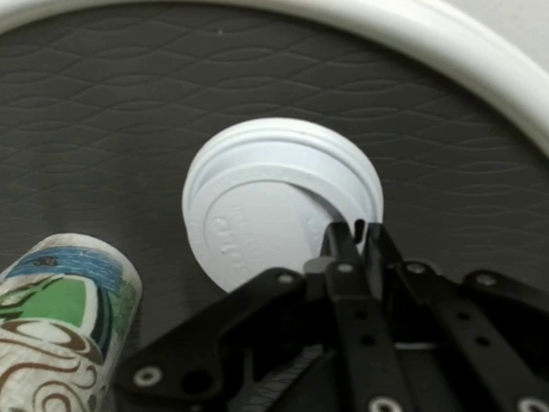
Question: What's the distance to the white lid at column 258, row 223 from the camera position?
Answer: Around 7 inches

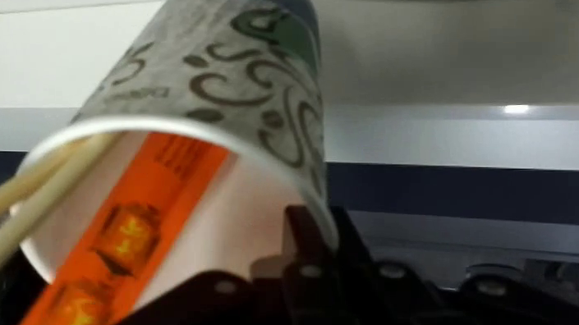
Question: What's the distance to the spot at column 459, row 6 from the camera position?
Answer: Around 17 inches

